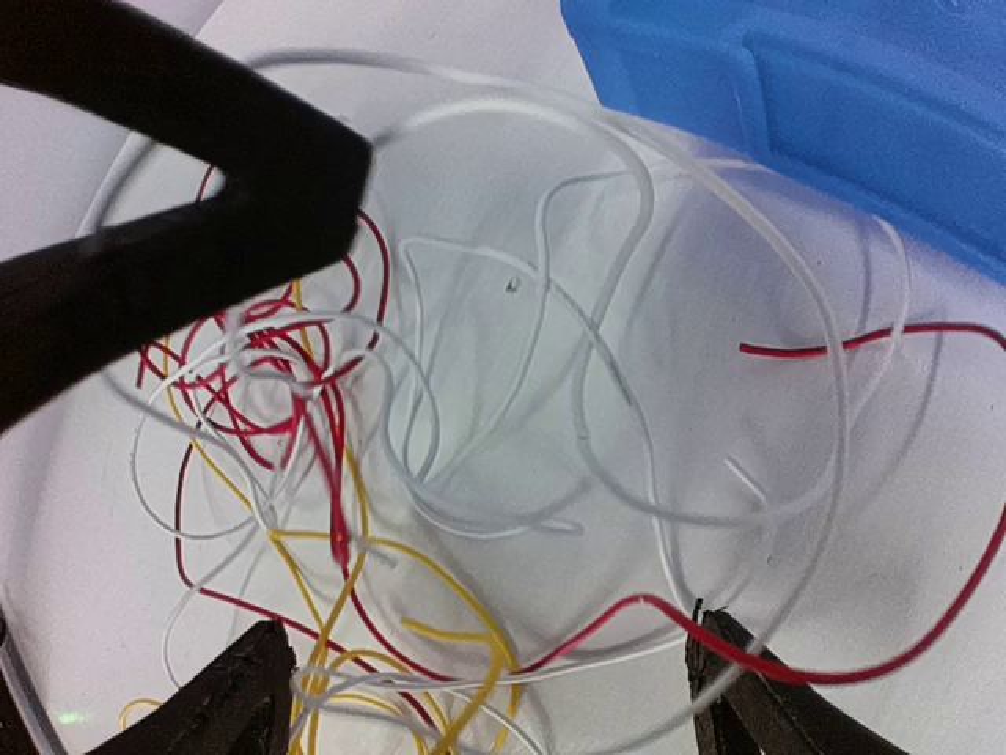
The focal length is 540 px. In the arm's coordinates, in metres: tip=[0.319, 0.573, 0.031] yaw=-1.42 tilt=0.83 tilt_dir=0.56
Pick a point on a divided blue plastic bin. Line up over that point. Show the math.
Divided blue plastic bin: at (871, 101)
Where the gripper would land: (539, 627)
Offset right in the image ≈ 0.081 m
Offset up in the image ≈ 0.087 m
Image right, in the arm's axes = (cos(yaw), sin(yaw)) = (cos(-1.42), sin(-1.42)) = (0.150, -0.989)
Image up, in the arm's axes = (-sin(yaw), cos(yaw)) = (0.989, 0.150)
Move = offset right × image right + offset up × image up = 0.081 × (0.150, -0.989) + 0.087 × (0.989, 0.150) = (0.098, -0.067) m
Target = tip + move = (0.319, 0.573) + (0.098, -0.067) = (0.417, 0.506) m
Distance to move = √(0.098² + (-0.067)²) = 0.119 m
Already lined up (within 0.02 m)? 0.119 ≥ 0.02, so no
